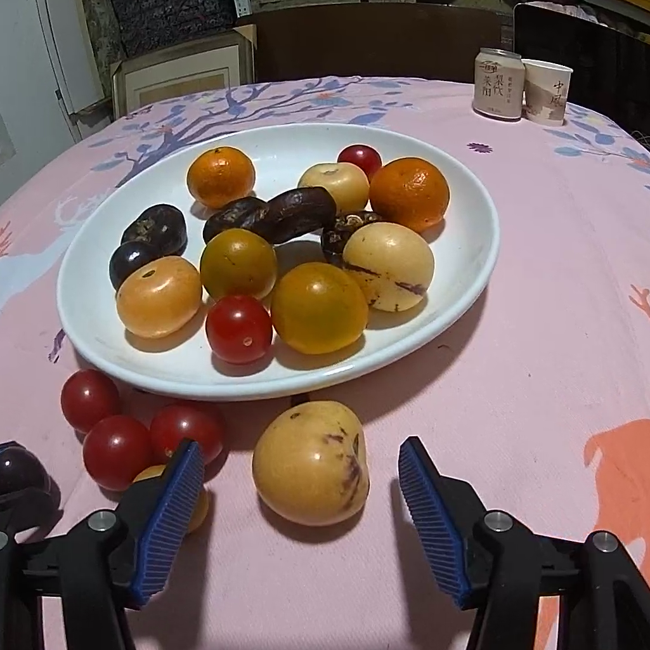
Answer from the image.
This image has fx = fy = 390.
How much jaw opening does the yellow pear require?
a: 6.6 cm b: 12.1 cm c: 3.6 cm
c: 3.6 cm

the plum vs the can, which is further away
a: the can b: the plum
a: the can

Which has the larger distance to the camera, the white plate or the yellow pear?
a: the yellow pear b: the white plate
b: the white plate

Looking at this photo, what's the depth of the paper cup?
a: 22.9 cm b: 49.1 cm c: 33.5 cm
c: 33.5 cm

